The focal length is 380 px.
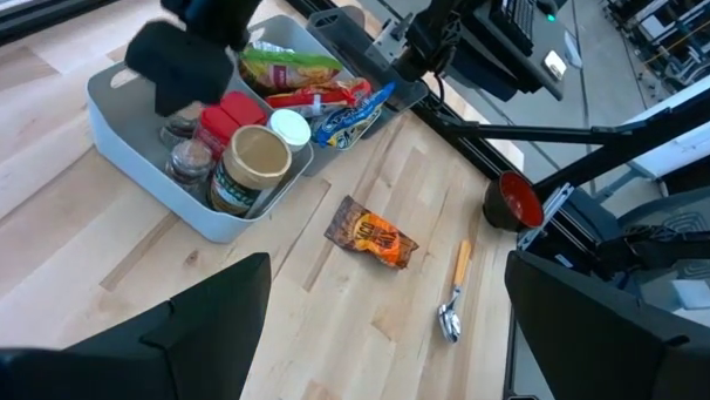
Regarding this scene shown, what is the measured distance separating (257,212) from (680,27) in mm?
5637

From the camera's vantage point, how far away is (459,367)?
508mm

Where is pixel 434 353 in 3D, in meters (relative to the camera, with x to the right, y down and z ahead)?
(0.104, 0.201, 0.496)

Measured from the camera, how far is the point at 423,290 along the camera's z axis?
0.537 m

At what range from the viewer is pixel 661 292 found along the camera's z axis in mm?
1415

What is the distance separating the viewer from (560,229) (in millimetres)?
802

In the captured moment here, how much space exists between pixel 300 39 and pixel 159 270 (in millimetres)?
359

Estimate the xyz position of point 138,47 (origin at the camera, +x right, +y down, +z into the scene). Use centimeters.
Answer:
(-13.6, -9.6, 23.7)

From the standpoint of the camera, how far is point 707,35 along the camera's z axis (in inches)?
159.85

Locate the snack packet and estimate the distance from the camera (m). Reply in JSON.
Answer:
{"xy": [375, 235], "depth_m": 0.513}

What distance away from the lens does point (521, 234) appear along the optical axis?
2.381ft

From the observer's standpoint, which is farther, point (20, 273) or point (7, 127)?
point (7, 127)

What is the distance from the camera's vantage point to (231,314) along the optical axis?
0.266 feet

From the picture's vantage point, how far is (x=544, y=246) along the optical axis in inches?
32.76

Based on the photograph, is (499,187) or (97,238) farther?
(499,187)

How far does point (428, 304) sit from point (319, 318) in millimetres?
173

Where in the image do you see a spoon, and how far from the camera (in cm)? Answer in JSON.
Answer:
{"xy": [450, 324], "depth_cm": 51.5}

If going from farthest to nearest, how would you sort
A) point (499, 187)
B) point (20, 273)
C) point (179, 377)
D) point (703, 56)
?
point (703, 56), point (499, 187), point (20, 273), point (179, 377)

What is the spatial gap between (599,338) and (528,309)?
23mm
